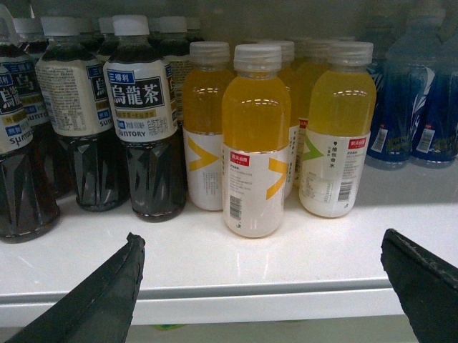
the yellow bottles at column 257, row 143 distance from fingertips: 0.16 m.
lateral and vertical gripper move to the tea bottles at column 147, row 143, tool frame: Left 0.10 m; down 0.04 m.
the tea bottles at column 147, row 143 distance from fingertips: 0.21 m.
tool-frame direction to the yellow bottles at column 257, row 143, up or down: Down.
